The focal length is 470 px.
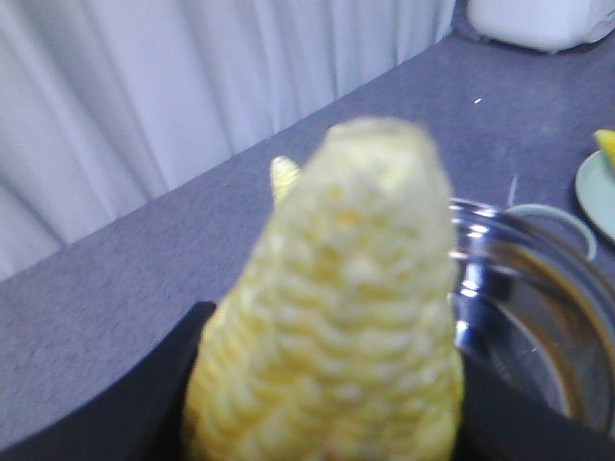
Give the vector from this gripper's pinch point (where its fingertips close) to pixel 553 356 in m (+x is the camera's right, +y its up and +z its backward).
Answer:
(0.178, -0.070, -0.213)

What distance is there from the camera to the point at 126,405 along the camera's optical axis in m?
0.072

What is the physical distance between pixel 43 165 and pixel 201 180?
19.1 centimetres

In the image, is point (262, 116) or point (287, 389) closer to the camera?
point (287, 389)

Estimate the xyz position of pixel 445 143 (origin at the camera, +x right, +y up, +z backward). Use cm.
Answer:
(19.7, 9.1, -63.3)

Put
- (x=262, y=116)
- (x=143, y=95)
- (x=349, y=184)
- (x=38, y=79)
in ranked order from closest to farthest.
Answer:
(x=349, y=184) < (x=38, y=79) < (x=143, y=95) < (x=262, y=116)

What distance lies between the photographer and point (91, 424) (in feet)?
0.218

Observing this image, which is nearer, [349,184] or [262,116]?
[349,184]

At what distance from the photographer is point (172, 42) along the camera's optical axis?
531mm

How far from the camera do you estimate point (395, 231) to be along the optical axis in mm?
68

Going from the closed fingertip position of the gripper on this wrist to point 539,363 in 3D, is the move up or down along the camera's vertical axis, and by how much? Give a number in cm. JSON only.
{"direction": "down", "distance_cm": 7.9}

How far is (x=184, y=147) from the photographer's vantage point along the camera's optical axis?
24.43 inches

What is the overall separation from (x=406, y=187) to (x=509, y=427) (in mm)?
35

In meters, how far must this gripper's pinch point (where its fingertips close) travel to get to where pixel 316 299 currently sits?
0.054

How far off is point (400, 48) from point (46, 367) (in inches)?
26.48

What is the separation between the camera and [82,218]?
0.595 m

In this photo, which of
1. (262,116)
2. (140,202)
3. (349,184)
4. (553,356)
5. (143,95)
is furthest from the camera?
(262,116)

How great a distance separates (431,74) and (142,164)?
0.467 m

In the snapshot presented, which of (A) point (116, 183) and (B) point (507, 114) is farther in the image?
(B) point (507, 114)

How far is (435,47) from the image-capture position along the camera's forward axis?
81.9cm

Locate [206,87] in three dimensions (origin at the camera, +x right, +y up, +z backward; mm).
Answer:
(-113, 155, -592)

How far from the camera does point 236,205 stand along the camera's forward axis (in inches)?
23.86

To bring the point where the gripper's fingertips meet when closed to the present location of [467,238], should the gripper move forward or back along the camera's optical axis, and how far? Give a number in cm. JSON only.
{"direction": "forward", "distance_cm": 24.9}

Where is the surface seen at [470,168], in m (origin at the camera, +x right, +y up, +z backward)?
(0.215, 0.054, -0.592)

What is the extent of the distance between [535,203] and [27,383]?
0.564 metres

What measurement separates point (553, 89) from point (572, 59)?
95 millimetres

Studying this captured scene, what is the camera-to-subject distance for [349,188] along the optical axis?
6.7cm
